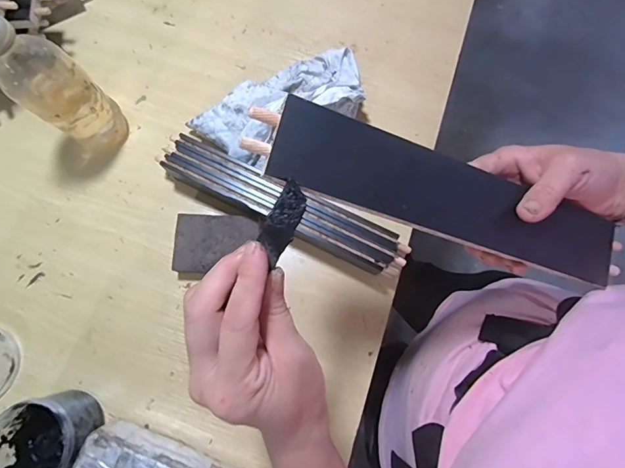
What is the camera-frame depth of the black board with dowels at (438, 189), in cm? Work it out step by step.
Edges: (274, 133), (610, 255)
True size parallel to the image plane ≈ 25.4 cm
Size in pixels = sqrt((610 - 274)^2 + (255 - 133)^2) = 357 px
Focal length ≈ 400 px
Depth = focal length * true size / size in pixels = 400 * 25.4 / 357 = 28.5 cm
